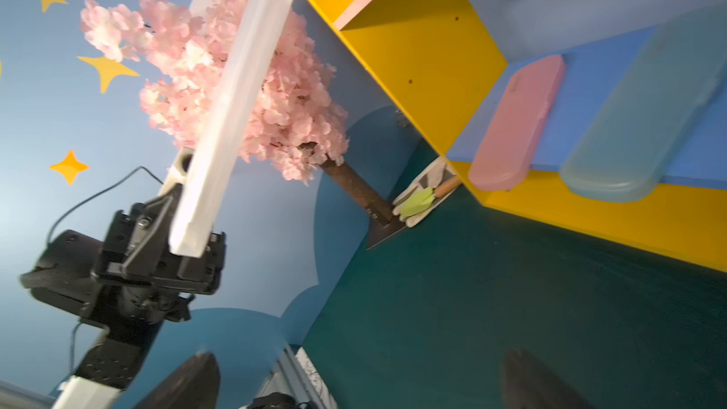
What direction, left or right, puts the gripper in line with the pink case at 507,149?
Right.
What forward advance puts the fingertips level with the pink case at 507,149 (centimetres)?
31.7 centimetres.
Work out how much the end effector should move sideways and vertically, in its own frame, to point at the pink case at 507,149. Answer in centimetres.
20.0 centimetres right / 3.1 centimetres down.
